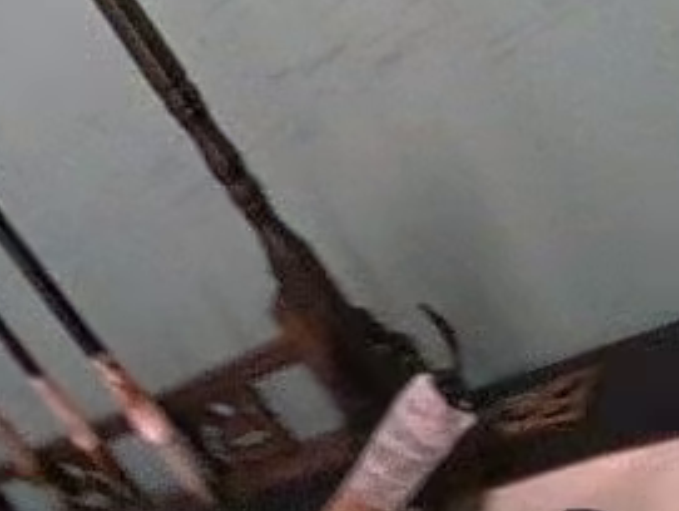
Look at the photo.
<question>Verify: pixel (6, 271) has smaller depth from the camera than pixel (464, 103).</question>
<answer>No.</answer>
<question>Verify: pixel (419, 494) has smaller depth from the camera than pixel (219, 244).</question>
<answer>Yes.</answer>
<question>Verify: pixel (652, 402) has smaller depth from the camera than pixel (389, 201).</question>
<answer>Yes.</answer>
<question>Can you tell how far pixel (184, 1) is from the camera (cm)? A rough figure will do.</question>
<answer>46</answer>
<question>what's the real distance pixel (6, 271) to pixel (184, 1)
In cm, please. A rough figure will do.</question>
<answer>23</answer>
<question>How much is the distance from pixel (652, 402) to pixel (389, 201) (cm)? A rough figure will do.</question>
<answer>15</answer>
